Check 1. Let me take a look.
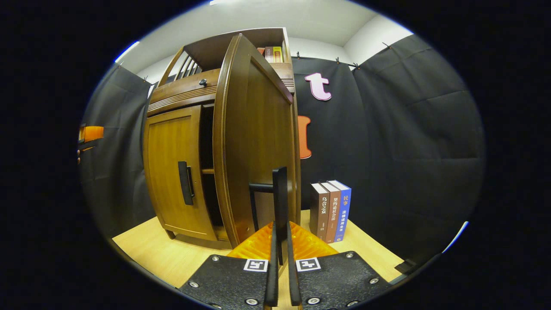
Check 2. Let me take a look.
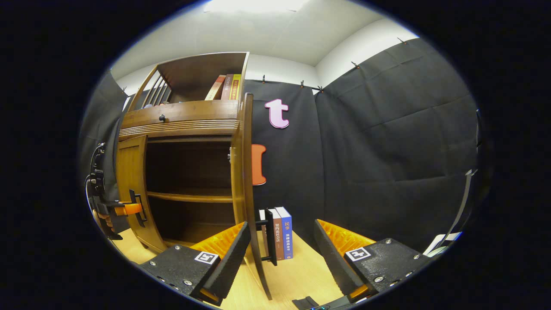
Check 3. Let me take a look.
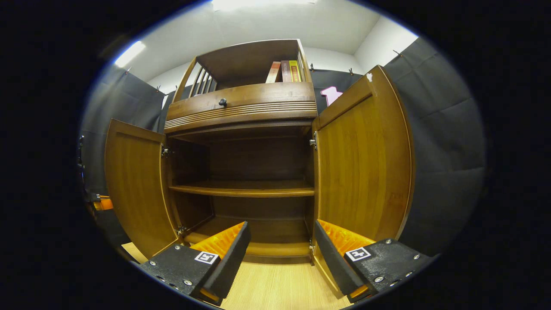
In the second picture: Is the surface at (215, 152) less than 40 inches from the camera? yes
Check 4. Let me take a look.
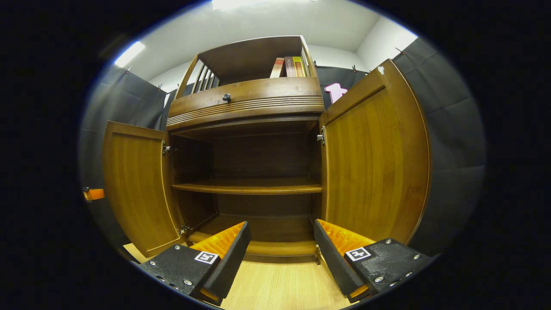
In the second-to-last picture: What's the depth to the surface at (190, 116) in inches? 15.6 inches
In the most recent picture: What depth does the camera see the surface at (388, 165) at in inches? 5.2 inches
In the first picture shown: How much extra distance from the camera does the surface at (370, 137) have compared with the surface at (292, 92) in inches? 21.5 inches
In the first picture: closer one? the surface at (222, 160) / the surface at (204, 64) the surface at (222, 160)
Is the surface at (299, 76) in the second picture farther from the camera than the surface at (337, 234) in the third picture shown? yes
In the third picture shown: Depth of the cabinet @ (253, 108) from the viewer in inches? 15.4 inches
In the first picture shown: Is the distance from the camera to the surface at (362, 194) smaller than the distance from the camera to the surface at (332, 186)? no
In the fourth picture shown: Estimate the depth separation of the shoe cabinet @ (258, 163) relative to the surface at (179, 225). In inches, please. 13.8 inches
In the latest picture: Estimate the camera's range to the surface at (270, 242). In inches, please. 18.6 inches
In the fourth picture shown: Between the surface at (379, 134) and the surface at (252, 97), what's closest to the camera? the surface at (379, 134)
